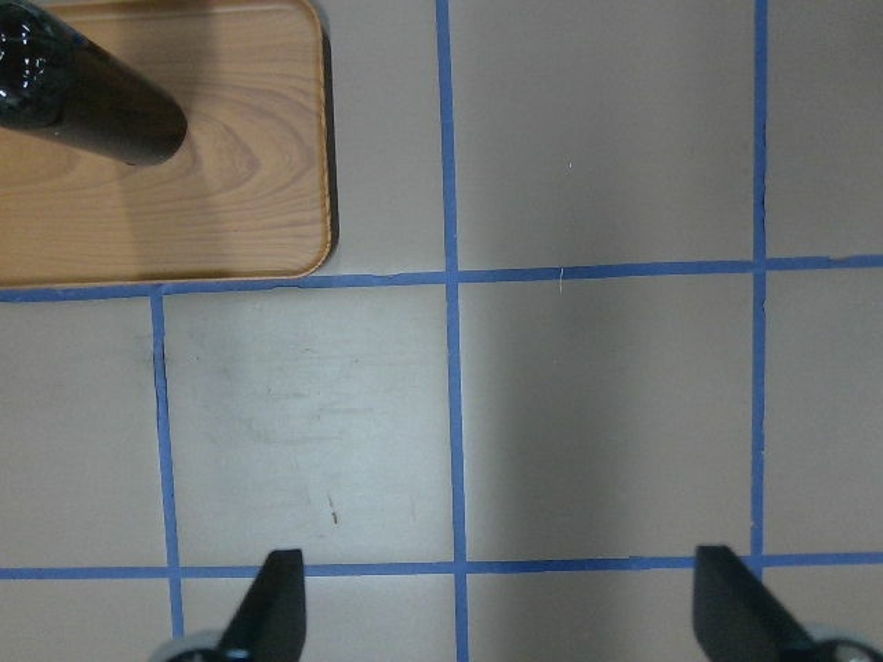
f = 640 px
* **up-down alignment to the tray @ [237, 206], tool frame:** up: 5 inches
